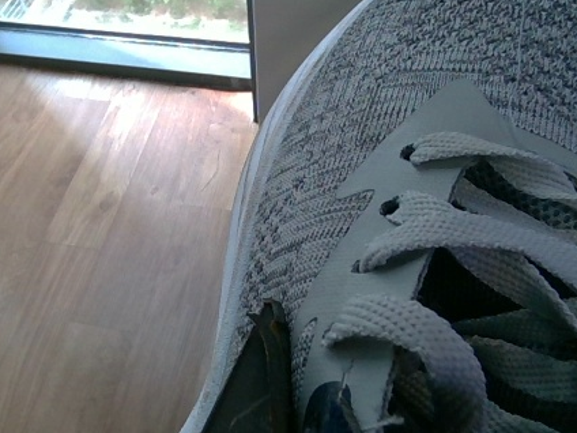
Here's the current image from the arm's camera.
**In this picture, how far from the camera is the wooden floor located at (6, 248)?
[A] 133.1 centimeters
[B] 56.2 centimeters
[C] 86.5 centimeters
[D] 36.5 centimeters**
[C] 86.5 centimeters

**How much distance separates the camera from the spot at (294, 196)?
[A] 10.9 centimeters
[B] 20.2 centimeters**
[A] 10.9 centimeters

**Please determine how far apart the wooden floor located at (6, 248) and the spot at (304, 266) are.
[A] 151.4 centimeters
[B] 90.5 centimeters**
[B] 90.5 centimeters

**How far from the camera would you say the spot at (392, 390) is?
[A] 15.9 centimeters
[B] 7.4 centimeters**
[B] 7.4 centimeters

